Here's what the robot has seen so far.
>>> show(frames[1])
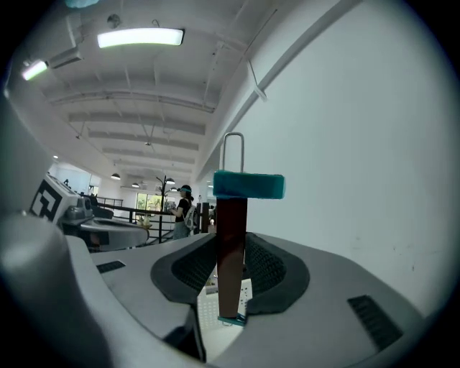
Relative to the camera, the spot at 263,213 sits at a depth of 24.1 inches.
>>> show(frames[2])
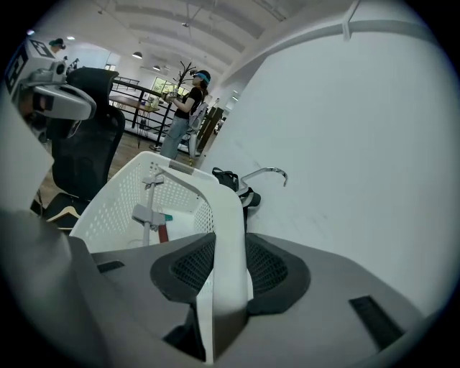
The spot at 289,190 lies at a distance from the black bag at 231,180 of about 12.0 inches.
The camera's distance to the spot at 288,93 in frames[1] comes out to 19.4 inches.
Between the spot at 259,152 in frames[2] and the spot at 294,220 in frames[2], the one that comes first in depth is the spot at 294,220 in frames[2].
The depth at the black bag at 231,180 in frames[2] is 23.1 inches.
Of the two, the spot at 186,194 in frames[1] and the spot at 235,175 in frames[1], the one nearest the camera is the spot at 235,175 in frames[1].
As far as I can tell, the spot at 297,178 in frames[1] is 17.4 inches from the camera.
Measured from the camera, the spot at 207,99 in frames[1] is 76.0 inches away.
